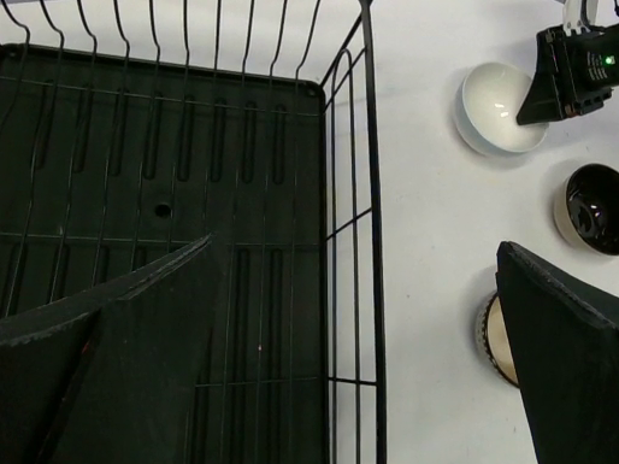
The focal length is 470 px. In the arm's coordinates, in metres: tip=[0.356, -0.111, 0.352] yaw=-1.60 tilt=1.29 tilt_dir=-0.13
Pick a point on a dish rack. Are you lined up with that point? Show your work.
Dish rack: pixel (183, 76)
Where the gripper would land if it went straight down: (265, 336)
Offset right in the image ~ -0.108 m
Offset up in the image ~ 0.246 m
Image right, in the arm's axes = (cos(yaw), sin(yaw)) = (cos(-1.60), sin(-1.60)) = (-0.029, -1.000)
Image up, in the arm's axes = (-sin(yaw), cos(yaw)) = (1.000, -0.029)
Move = offset right * image right + offset up * image up = -0.108 * (-0.029, -1.000) + 0.246 * (1.000, -0.029) = (0.249, 0.101) m
New position = tip + move = (0.356, -0.111) + (0.249, 0.101) = (0.605, -0.010) m
Distance to move = sqrt(0.249**2 + 0.101**2) = 0.269 m
Lined up (within 0.02 m)? 0.269 >= 0.02, so no
